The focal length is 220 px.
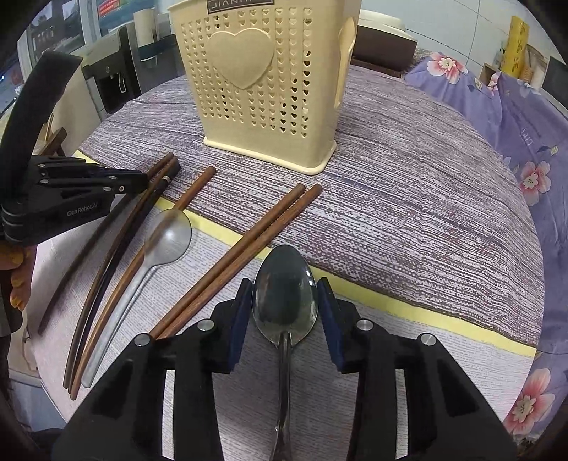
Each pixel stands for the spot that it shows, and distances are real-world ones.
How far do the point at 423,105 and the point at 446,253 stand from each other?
32.4 cm

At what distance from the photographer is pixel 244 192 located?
0.566ft

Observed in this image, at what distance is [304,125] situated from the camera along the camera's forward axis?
148 mm

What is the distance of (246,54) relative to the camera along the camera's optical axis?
11.1 cm

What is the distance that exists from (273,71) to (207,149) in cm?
11.8

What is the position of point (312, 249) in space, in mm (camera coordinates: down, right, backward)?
(14, 18, -144)

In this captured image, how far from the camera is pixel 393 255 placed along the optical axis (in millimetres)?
140

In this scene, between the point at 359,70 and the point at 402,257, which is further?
the point at 359,70

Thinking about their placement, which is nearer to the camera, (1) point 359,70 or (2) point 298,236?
(2) point 298,236

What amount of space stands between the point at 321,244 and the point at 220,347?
9.8cm

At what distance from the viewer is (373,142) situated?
0.21 metres

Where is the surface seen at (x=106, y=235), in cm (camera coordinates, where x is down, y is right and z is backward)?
(0.6, -16.0, -14.8)

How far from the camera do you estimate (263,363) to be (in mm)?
104

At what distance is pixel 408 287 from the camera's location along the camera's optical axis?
0.13 metres

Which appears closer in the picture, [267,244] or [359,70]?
[267,244]

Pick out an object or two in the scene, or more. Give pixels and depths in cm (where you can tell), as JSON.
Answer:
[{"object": "floral purple cover", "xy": [515, 117]}, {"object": "metal spoon", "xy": [284, 294], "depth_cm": 10.8}]

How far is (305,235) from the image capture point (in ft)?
0.49

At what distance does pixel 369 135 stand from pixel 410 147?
5.4 centimetres
